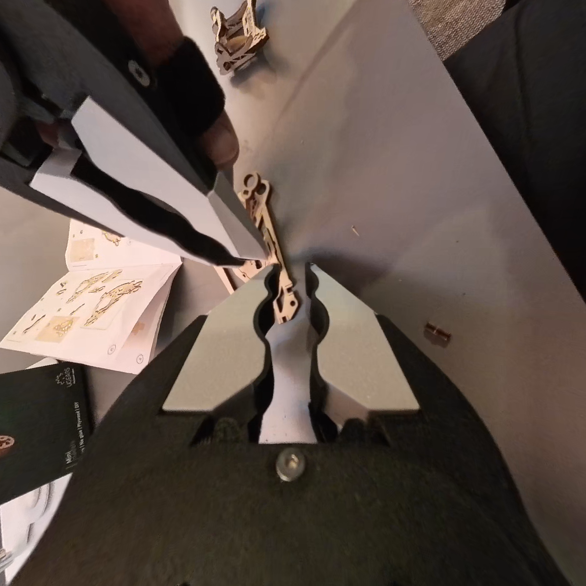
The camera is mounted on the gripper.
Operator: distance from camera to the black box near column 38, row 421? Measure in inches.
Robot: 7.9
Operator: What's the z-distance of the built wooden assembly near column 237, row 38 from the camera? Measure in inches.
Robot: 6.8
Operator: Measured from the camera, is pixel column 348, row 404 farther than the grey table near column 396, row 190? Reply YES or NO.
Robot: NO.
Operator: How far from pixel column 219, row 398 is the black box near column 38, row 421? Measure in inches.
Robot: 9.6
